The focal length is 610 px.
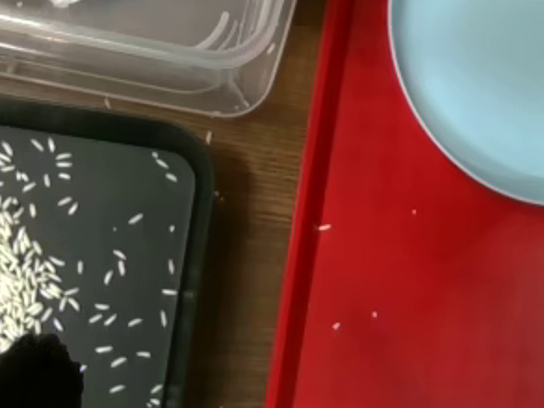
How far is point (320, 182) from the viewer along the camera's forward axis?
29.5 cm

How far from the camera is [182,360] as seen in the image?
0.963ft

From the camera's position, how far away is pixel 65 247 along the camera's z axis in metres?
0.29

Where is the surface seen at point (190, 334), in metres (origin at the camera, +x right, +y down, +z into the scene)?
(-0.036, 0.060, 0.293)

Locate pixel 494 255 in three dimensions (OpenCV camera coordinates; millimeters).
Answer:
(116, 27, 303)

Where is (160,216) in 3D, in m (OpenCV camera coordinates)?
(-0.050, 0.005, 0.293)

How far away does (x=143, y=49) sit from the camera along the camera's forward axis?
27.5cm

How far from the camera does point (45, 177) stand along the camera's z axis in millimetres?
289

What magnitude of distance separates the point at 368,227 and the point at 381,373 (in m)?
0.07

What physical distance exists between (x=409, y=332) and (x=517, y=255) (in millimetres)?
70

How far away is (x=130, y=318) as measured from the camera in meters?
0.29

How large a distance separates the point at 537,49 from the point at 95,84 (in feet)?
0.72

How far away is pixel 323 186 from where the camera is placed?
0.975 ft

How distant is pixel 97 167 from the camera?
291 millimetres

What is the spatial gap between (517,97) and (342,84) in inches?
3.62

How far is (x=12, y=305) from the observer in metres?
0.29

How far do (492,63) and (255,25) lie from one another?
0.12 meters

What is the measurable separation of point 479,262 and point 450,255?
0.055 ft
